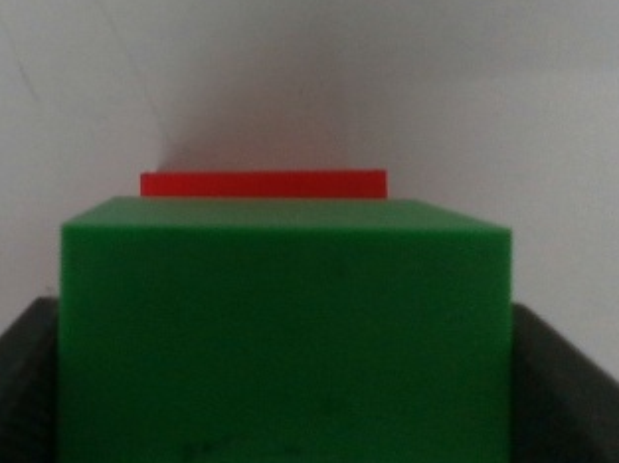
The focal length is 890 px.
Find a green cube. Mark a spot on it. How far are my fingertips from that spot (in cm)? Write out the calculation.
Where the fingertips would meet: at (263, 386), depth ≈ 11.9 cm
Green cube: at (285, 327), depth ≈ 9.9 cm
Forward = object depth - fingertip depth = 9.9 - 11.9 = -2.0 cm
Right of the fingertips ≈ 0.1 cm
Down from the fingertips ≈ -1.2 cm
Straight-line distance = √(forward² + right² + down²) = √((-2.0)² + 0.1² + (-1.2)²) = 2.3 cm
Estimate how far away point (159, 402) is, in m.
0.10
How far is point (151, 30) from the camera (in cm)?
21.8
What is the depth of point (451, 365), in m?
0.10
